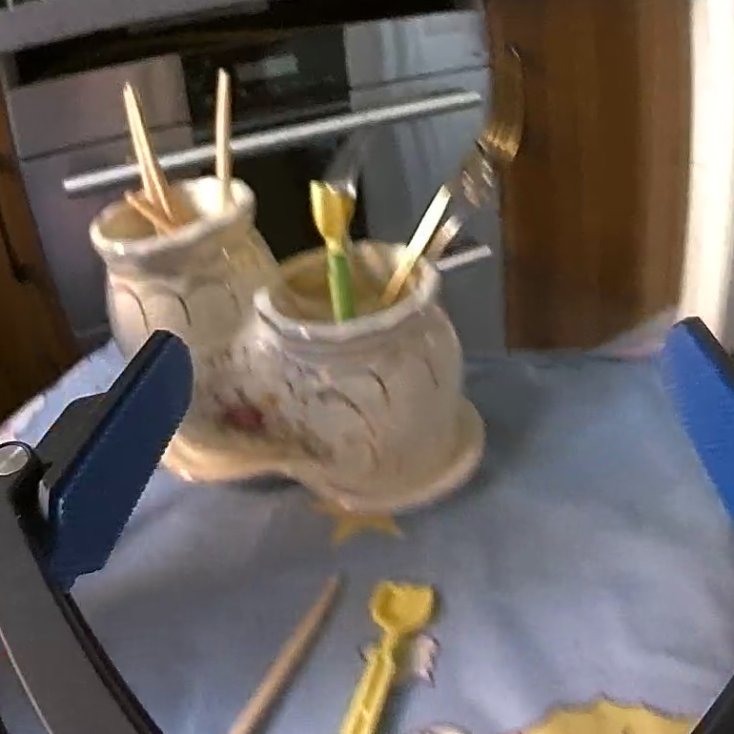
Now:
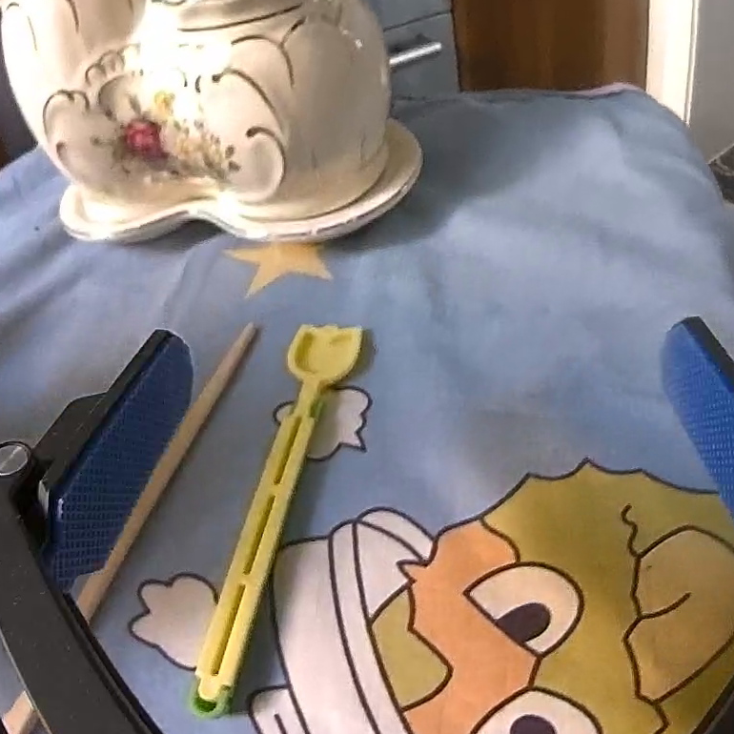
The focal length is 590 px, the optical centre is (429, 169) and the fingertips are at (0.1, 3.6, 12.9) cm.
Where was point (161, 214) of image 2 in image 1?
[255, 469]
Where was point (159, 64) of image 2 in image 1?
[266, 369]
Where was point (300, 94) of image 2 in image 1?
[393, 414]
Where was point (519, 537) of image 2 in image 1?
out of view
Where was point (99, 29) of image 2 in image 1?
[210, 328]
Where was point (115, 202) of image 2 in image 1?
[212, 452]
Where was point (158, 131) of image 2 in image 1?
[261, 417]
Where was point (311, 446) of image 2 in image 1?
[392, 682]
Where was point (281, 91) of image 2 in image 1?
[375, 407]
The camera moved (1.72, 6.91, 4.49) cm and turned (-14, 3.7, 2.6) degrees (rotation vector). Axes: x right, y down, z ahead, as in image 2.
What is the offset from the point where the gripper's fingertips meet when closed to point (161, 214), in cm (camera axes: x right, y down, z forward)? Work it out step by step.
In image 1: (255, 469)
Lens distortion: too large to triangulate
Depth by eye ≈ 24.0 cm
Right of the camera ≈ -11.8 cm
Down from the camera ≈ 2.0 cm
Offset = (right, down, depth) - fingertips = (-11.8, 2.0, 24.0) - (0.1, 3.6, 12.9) = (-11.9, -1.6, 11.1) cm
Would the fingertips close on that exact spot? no
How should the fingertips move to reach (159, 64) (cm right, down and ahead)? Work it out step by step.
In image 1: (266, 369)
Lens distortion: too large to triangulate
Depth by eye ≈ 19.9 cm
Right of the camera ≈ -10.0 cm
Down from the camera ≈ -3.9 cm
Offset = (right, down, depth) - fingertips = (-10.0, -3.9, 19.9) - (0.1, 3.6, 12.9) = (-10.1, -7.5, 7.0) cm
Would the fingertips close on that exact spot? no
